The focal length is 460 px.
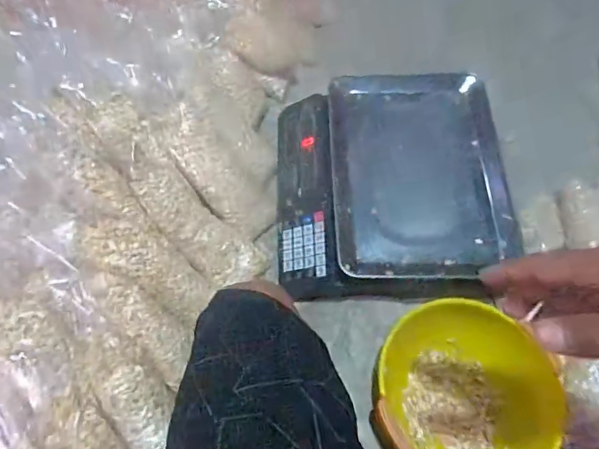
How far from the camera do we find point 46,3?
0.77 metres

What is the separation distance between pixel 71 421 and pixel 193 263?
0.25m

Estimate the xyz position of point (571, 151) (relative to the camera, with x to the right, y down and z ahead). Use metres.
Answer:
(0.582, -0.160, 1.040)

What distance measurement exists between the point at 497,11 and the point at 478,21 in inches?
1.88

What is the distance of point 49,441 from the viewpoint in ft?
1.76

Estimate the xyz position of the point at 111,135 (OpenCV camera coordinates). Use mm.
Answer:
(-279, -132, 661)

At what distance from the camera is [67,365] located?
1.870 feet

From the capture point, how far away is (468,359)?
2.305 feet

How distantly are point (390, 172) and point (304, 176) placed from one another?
0.13 m

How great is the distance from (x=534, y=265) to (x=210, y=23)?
0.69 metres

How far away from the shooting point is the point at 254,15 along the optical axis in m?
0.81

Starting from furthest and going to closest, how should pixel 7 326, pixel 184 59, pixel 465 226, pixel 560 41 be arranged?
pixel 560 41
pixel 184 59
pixel 465 226
pixel 7 326

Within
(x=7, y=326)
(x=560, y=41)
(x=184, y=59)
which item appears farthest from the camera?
(x=560, y=41)

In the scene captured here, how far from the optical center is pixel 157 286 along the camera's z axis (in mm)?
622

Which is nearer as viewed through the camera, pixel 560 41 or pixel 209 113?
pixel 209 113

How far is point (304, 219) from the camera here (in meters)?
0.72

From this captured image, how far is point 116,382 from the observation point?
57.1 cm

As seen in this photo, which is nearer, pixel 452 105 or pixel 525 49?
pixel 452 105

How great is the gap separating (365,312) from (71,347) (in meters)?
0.40

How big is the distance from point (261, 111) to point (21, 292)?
46.7 cm

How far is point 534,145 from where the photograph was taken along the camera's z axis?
1103 millimetres

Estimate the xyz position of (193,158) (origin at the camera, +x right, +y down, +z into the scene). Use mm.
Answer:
(-162, -101, 692)
